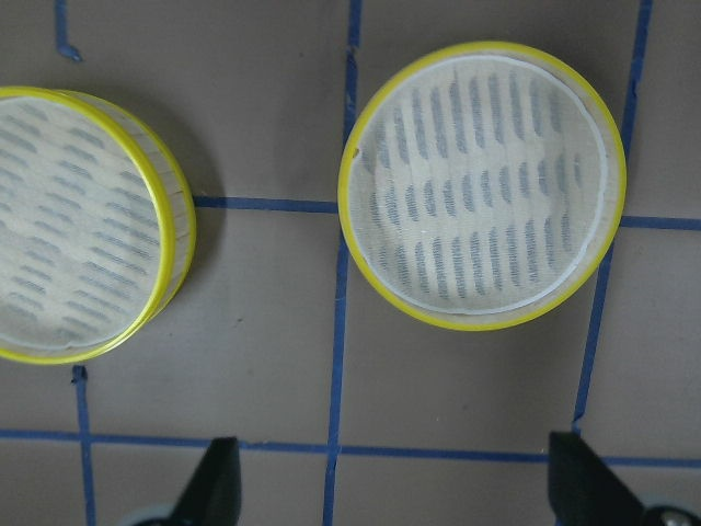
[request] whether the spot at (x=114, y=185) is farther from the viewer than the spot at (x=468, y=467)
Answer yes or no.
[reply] No.
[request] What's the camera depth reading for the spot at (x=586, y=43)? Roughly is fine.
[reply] The spot at (x=586, y=43) sits about 420mm away.
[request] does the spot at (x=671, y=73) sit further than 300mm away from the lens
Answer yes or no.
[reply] Yes.
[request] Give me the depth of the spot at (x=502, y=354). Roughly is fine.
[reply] Somewhere near 480mm.
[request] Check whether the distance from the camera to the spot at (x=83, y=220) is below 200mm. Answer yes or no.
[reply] No.
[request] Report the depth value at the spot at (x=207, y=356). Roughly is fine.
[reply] I'd estimate 481mm.
